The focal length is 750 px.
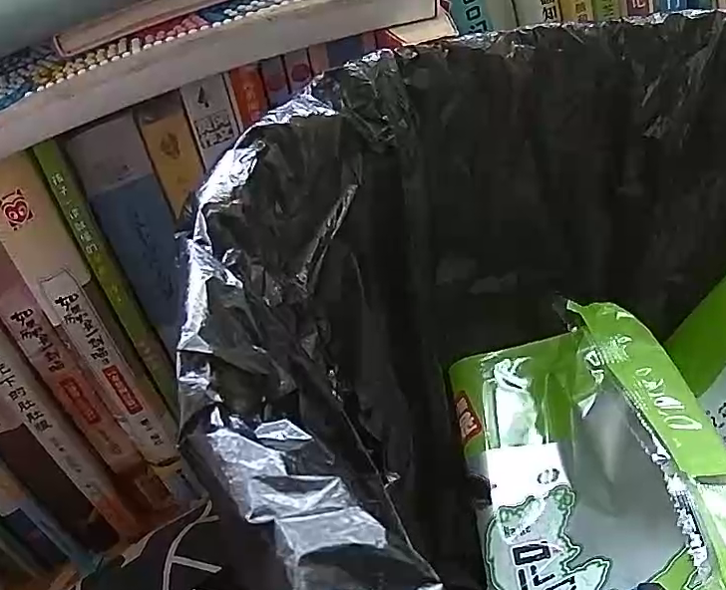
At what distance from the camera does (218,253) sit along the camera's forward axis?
13.2cm

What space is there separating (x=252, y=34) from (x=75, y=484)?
217 mm

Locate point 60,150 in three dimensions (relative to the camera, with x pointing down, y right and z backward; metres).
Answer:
(-0.052, -0.105, -0.238)

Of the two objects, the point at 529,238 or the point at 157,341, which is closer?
the point at 529,238

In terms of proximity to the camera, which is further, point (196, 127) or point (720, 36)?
point (196, 127)

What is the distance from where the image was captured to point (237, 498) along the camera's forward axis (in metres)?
0.088

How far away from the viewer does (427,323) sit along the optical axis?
222 millimetres

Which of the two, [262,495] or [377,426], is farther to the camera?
[377,426]

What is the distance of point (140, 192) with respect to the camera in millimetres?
265

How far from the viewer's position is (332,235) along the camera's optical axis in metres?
0.180

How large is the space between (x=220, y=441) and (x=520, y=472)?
0.425 ft

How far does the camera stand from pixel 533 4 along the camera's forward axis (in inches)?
11.02

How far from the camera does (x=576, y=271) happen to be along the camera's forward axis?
0.803 ft

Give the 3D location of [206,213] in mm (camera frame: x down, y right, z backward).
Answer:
(-16, -29, -136)

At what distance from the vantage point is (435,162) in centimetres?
20.7

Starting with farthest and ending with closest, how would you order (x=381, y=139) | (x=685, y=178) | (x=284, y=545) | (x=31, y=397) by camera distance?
1. (x=31, y=397)
2. (x=685, y=178)
3. (x=381, y=139)
4. (x=284, y=545)

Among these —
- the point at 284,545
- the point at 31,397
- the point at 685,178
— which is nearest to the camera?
the point at 284,545

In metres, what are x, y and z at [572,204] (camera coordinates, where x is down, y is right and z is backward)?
(-0.030, 0.067, -0.232)

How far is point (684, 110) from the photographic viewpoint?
21.9 centimetres

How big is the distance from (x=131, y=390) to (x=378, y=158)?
0.550ft

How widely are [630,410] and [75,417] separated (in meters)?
0.228

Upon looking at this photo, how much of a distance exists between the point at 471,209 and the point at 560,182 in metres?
0.033

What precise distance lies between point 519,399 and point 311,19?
13.3cm
